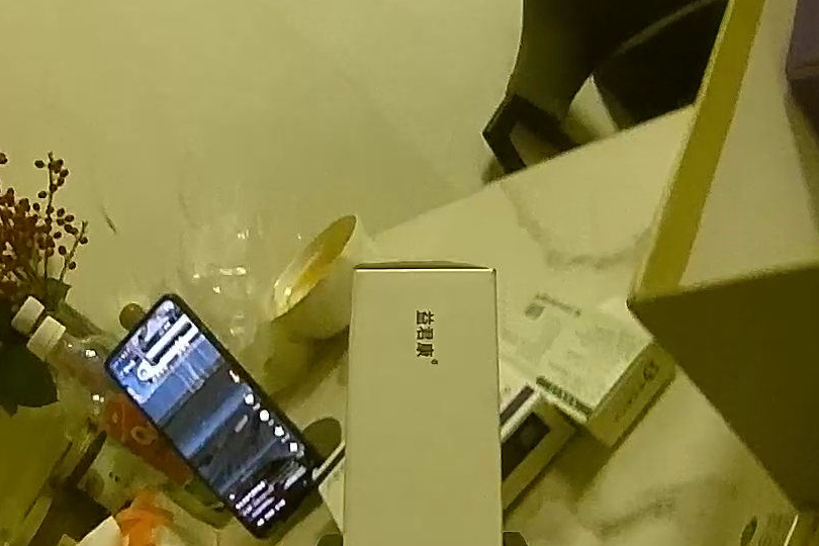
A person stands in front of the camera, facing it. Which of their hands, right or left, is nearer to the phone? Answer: right
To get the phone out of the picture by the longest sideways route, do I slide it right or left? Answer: right
